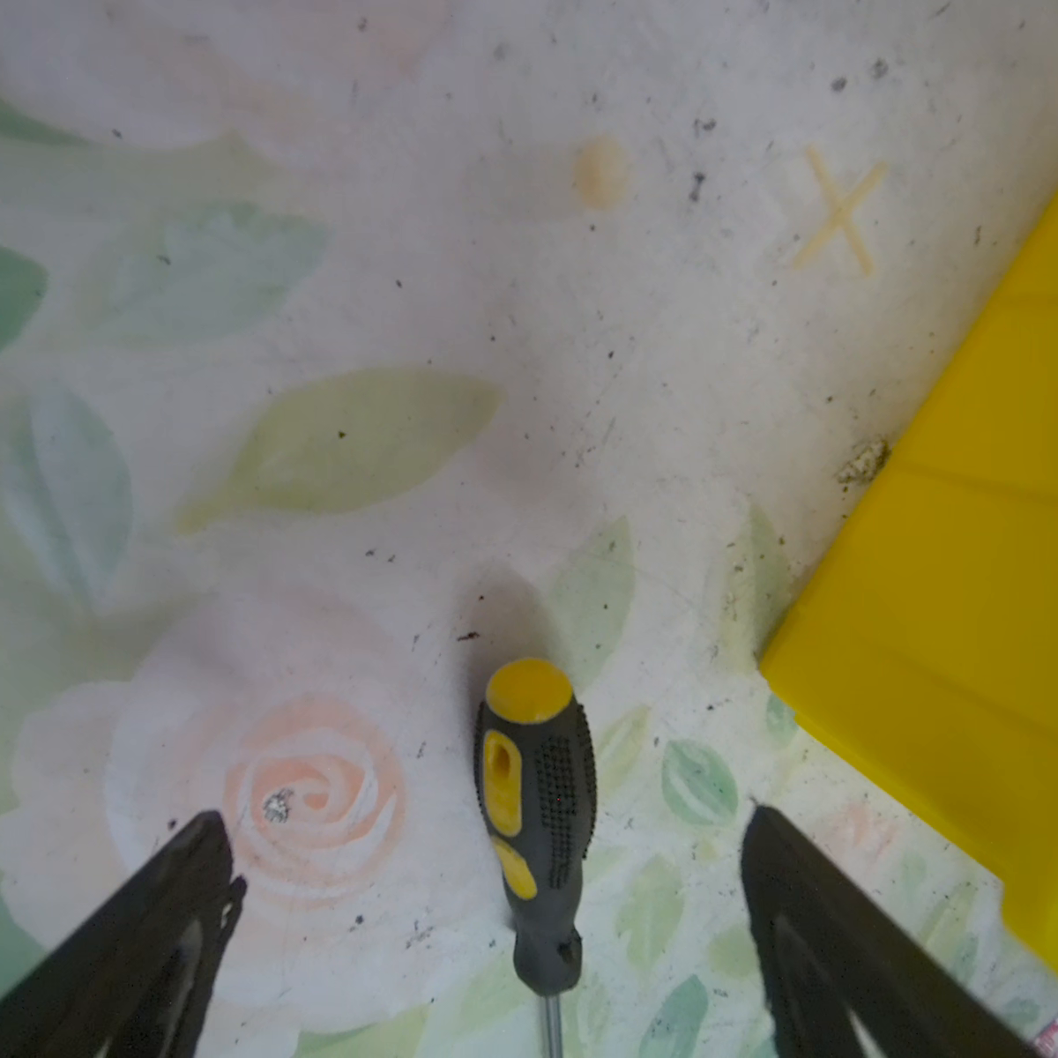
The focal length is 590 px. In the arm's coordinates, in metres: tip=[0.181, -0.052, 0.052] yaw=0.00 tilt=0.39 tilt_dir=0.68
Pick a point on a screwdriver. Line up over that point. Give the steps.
Screwdriver: at (538, 795)
Spot straight below the gripper: (427, 705)
Offset right in the image ≈ 0.017 m
Offset up in the image ≈ -0.009 m
Image right, in the arm's axes = (cos(yaw), sin(yaw)) = (cos(0.00), sin(0.00)) = (1.000, 0.000)
Image up, in the arm's axes = (-sin(yaw), cos(yaw)) = (0.000, 1.000)
Move = offset right × image right + offset up × image up = 0.017 × (1.000, 0.000) + (-0.009) × (0.000, 1.000) = (0.017, -0.009) m
Target = tip + move = (0.181, -0.052) + (0.017, -0.009) = (0.198, -0.061) m
Distance to move = √(0.017² + (-0.009)²) = 0.019 m
Lined up before the move (within 0.02 m)? 0.019 < 0.02, so yes
